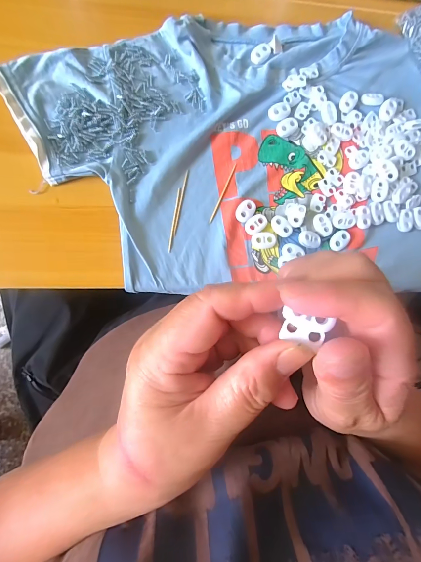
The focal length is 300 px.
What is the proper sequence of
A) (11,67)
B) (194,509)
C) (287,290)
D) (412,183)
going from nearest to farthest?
(287,290)
(194,509)
(11,67)
(412,183)

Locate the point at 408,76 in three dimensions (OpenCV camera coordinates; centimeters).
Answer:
(21.0, -21.6, 31.8)

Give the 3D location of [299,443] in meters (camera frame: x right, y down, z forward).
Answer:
(0.052, 0.095, 0.175)

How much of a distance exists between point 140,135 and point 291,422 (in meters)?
0.26

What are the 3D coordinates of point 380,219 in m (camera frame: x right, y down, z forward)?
(0.164, -0.059, 0.290)

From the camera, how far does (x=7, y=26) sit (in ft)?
0.93

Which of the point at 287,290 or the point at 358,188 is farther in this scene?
the point at 358,188

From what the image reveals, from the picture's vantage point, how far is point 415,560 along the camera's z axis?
0.14 m

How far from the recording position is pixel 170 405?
128 millimetres

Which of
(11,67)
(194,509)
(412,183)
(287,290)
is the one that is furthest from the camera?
(412,183)

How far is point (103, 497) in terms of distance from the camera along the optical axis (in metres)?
0.15

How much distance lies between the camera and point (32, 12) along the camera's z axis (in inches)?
11.54

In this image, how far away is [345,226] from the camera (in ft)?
0.93

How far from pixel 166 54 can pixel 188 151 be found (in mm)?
102

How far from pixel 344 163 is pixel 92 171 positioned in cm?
23.9

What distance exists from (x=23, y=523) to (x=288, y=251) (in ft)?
0.86

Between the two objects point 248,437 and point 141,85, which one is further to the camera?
point 141,85

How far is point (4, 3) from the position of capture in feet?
0.91

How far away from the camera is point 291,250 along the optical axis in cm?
27.7

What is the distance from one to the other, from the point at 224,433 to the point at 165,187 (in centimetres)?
21.1

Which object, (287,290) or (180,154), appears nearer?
(287,290)

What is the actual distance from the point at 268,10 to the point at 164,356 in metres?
0.41

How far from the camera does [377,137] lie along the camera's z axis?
300 mm
